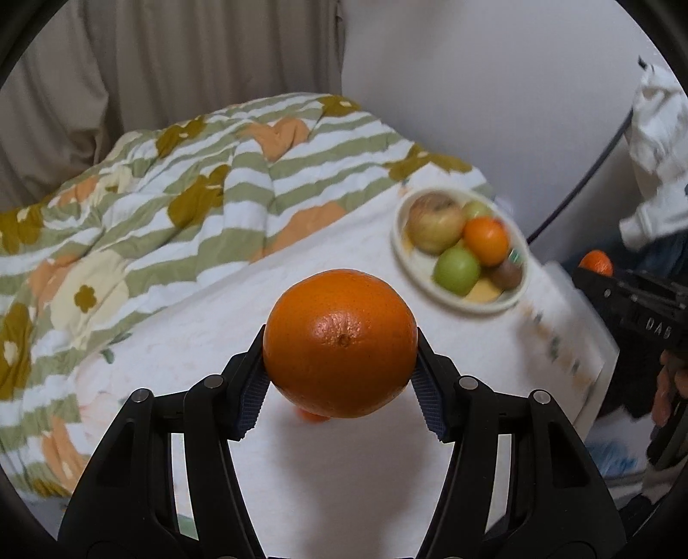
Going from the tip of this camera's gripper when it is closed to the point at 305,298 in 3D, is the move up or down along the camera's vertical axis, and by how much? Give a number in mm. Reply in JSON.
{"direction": "up", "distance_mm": 23}

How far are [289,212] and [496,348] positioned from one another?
19.91 inches

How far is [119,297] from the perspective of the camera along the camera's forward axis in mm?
439

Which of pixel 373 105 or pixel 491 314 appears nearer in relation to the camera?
pixel 491 314

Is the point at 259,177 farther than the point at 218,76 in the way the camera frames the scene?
No

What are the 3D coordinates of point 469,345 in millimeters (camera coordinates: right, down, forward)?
(141, 92, 262)

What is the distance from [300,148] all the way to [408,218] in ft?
1.878

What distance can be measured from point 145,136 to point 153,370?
1007mm

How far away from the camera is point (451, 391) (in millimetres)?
72

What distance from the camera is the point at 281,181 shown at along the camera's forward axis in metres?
0.682

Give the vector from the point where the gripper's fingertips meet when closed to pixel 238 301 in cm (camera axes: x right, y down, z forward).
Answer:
(-11.4, 0.8, 14.3)

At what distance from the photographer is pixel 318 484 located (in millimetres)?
175

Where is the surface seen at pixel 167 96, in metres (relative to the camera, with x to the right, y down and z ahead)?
(-0.793, -0.755, 0.827)

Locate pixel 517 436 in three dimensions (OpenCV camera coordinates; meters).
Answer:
(0.055, 0.055, 0.056)

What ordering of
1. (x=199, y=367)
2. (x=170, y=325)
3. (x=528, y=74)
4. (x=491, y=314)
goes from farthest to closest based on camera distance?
(x=528, y=74) → (x=491, y=314) → (x=170, y=325) → (x=199, y=367)

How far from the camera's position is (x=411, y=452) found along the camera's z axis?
196 mm

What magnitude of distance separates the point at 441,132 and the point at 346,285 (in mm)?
984

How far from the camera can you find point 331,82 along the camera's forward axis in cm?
113.5

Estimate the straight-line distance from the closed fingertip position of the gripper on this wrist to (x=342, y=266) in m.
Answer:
0.182

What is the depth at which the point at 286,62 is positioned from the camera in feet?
3.423

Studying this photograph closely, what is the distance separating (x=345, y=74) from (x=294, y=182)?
84.4 centimetres

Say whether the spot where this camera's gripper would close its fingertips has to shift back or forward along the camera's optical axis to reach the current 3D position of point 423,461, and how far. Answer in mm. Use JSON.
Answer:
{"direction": "forward", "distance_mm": 60}

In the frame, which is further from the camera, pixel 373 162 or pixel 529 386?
pixel 373 162

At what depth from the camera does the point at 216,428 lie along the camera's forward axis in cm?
5.4

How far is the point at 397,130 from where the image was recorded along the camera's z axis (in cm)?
103.5

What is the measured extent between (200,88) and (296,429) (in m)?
1.325

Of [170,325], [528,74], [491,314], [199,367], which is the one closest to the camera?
[199,367]
